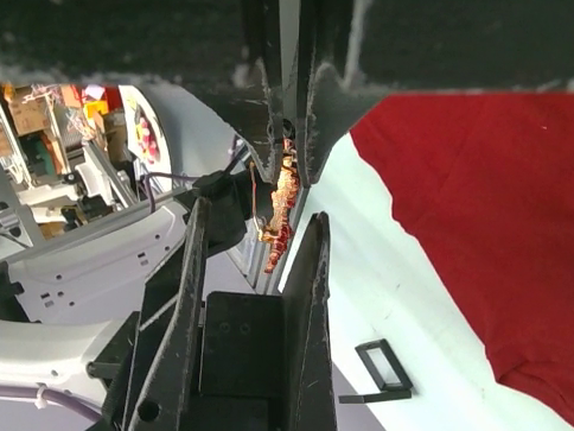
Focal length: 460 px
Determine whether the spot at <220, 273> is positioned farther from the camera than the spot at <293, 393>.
yes
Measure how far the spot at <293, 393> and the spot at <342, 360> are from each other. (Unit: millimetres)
About 568 mm apart.
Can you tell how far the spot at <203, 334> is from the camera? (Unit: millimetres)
Roughly 198 mm from the viewpoint.
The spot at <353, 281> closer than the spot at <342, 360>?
yes
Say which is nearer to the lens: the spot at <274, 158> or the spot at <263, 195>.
The spot at <274, 158> is closer to the camera.
